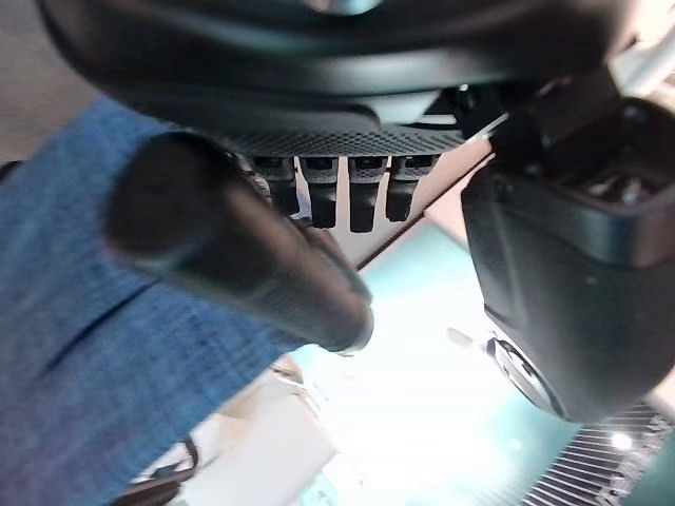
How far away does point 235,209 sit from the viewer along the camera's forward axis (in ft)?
0.290

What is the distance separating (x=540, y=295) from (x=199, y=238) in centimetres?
7.8

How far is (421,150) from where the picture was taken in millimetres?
76

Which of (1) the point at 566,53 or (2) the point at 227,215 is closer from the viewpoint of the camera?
(1) the point at 566,53

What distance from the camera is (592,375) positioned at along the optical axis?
6.4cm

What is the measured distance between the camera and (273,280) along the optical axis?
0.365 feet

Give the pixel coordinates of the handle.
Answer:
(238,258)

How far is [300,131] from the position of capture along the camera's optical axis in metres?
0.065

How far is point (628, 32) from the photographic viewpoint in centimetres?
4.4

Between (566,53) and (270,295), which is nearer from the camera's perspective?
(566,53)

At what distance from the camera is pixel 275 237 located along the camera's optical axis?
0.362 ft

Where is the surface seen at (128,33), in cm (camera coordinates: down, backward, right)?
(-3.0, -4.1, -2.9)

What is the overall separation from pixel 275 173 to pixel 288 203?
0.026 meters

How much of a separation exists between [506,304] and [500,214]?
0.075 feet

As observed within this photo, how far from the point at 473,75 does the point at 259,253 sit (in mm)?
75

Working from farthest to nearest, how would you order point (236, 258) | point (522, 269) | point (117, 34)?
point (236, 258) → point (522, 269) → point (117, 34)

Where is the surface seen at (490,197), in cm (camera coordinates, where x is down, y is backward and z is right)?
(-1.3, -6.3, 2.7)

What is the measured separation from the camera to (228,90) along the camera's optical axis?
0.050 meters
